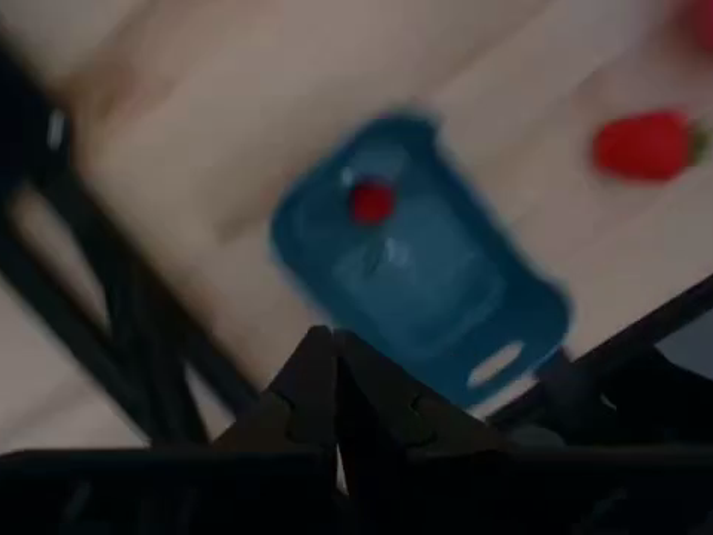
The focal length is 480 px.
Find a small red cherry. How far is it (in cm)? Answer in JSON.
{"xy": [370, 195], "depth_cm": 28.6}
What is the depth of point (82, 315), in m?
0.30
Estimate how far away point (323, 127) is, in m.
0.28
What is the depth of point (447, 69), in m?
0.27
